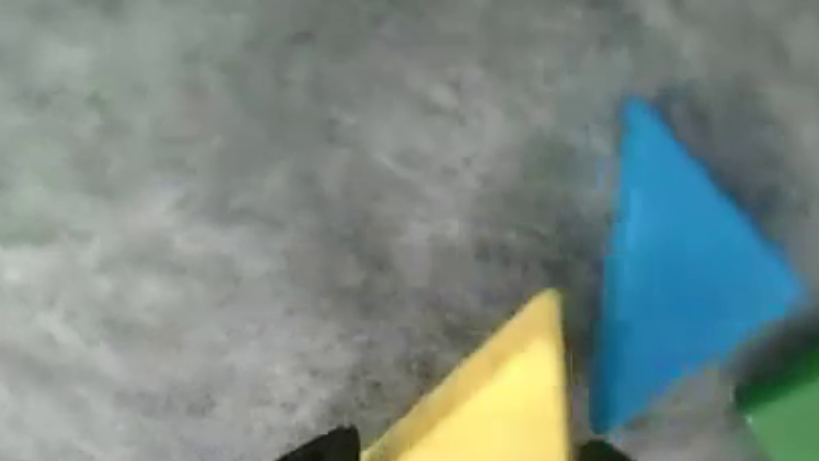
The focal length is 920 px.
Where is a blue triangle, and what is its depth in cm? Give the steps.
Location: (695, 284)
Edge pixels: (605, 264), (801, 284)
Size in the image = √((801 − 605)² + (284 − 264)²) = 197 px
Actual size ≈ 2.5 cm
Distance from the camera = focal length × actual size / size in the image = 920 × 2.5 / 197 = 11.7 cm
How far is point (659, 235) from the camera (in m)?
0.113
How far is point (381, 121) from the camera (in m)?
0.112
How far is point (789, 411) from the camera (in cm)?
12.8
